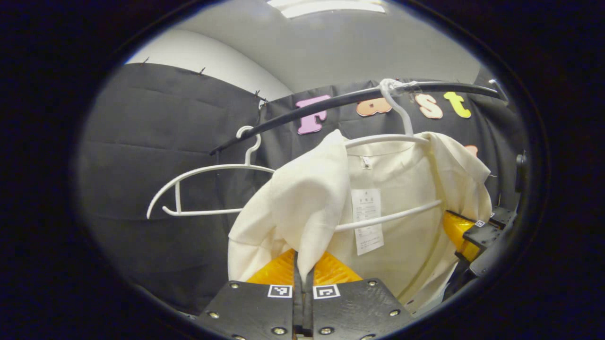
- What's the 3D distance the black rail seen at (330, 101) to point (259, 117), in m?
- 1.241 metres.
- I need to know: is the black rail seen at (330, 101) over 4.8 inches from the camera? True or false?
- True.
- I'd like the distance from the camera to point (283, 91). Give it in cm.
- 249.8 centimetres.
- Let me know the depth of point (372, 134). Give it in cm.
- 81.9 centimetres.
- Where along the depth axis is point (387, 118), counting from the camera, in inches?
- 30.7 inches.
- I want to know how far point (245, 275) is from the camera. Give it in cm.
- 8.9 centimetres.
